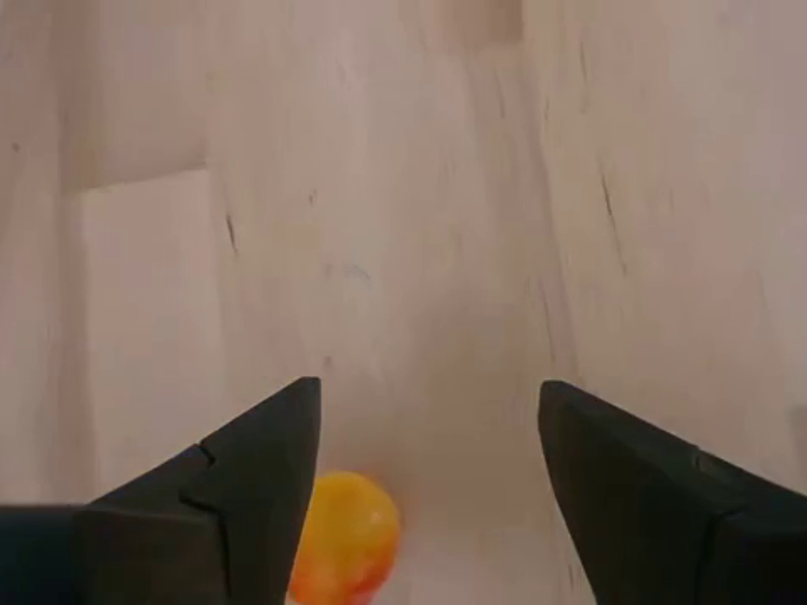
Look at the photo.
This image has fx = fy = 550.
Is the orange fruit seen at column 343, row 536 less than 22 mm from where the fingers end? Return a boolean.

False

